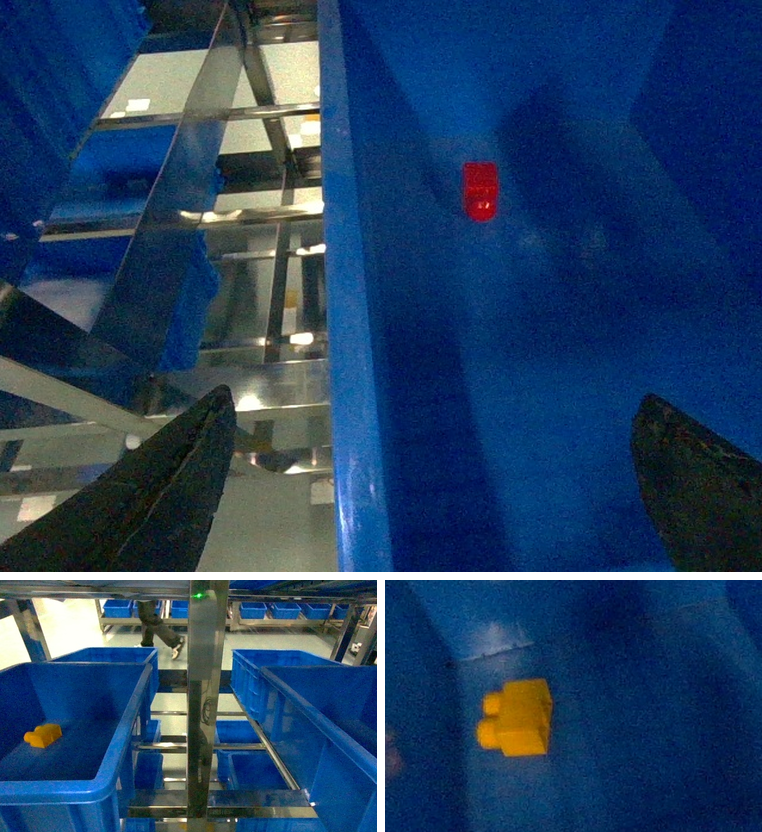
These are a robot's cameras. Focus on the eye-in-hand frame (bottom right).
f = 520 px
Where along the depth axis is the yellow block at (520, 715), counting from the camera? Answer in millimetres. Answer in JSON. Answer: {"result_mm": 441}
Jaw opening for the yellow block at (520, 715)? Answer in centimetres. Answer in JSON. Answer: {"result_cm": 5.9}
